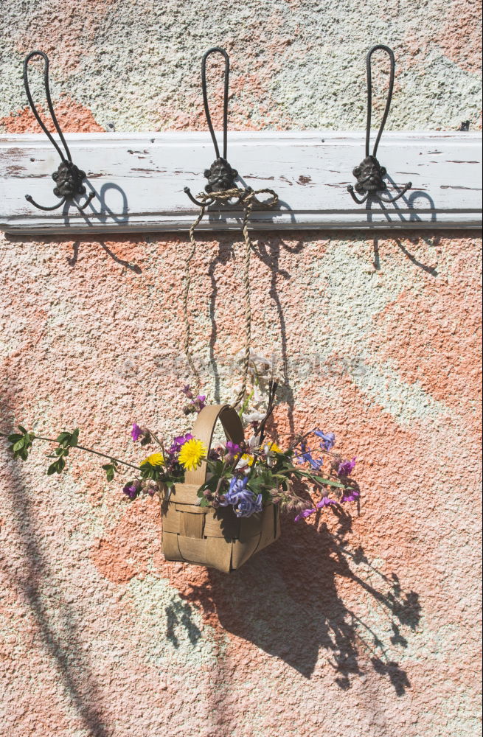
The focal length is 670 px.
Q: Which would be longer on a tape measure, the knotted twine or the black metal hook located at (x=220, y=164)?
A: the knotted twine
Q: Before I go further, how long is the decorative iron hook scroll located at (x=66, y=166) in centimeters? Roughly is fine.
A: 21 centimeters
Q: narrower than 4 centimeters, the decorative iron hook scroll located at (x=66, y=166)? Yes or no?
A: no
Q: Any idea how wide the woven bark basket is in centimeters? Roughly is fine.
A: 13 centimeters
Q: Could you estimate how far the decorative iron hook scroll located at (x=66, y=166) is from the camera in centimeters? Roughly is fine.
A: 86 centimeters
